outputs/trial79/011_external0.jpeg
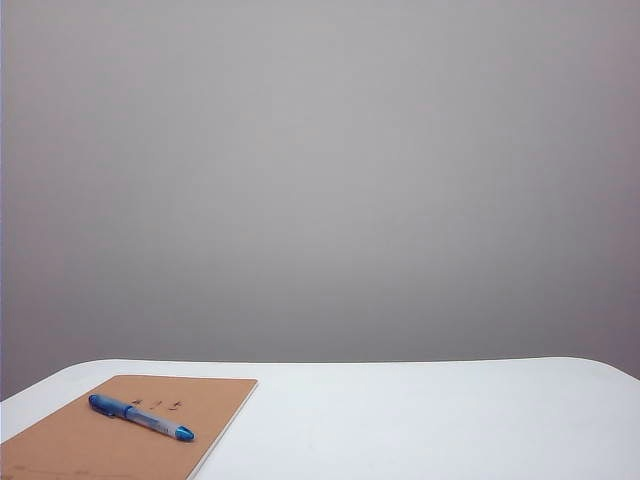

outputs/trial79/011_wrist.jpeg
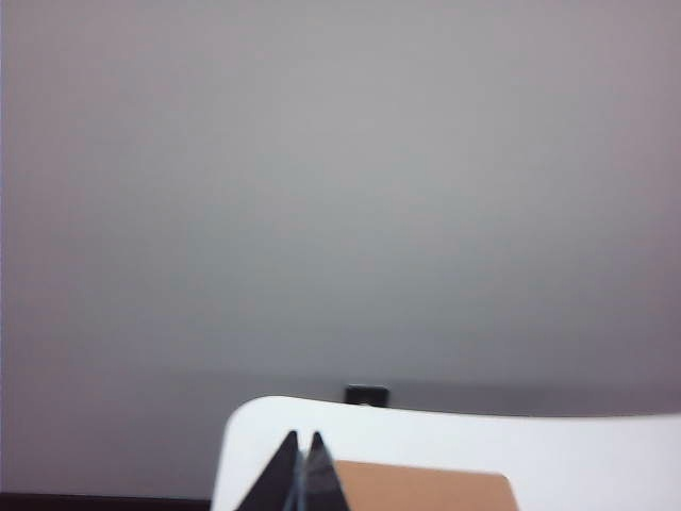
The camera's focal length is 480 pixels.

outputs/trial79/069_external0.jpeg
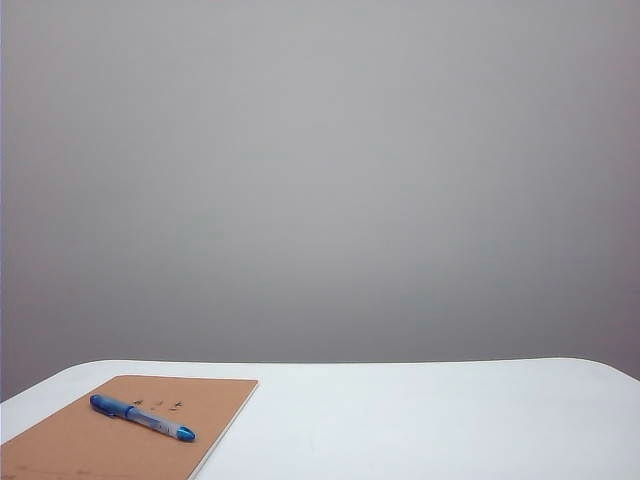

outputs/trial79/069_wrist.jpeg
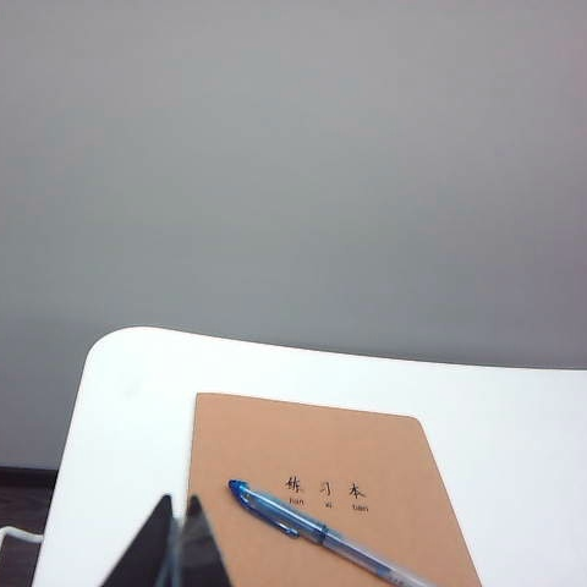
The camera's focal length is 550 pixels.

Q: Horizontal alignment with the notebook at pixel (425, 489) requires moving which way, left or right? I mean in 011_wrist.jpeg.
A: right
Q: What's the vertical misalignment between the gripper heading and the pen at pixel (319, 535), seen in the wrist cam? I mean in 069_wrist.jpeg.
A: 0.210 metres down
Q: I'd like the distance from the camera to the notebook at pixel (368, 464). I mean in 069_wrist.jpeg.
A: 0.398 metres
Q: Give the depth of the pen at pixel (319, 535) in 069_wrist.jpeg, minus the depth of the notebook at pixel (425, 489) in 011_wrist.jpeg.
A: -0.105 metres
